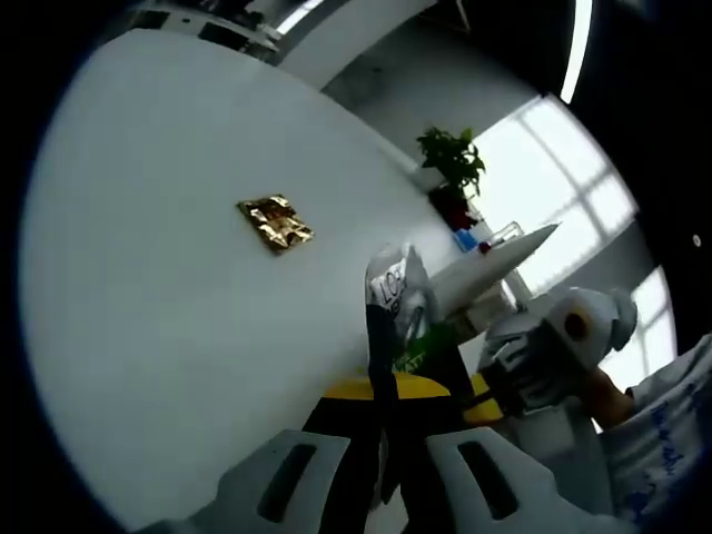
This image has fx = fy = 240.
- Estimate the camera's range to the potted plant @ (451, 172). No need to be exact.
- 95 cm
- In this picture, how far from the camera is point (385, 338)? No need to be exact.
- 10 cm
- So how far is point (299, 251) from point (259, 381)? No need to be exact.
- 12 cm
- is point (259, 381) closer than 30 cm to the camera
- yes
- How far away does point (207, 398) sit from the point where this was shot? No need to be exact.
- 9 cm
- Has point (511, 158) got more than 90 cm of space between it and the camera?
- yes
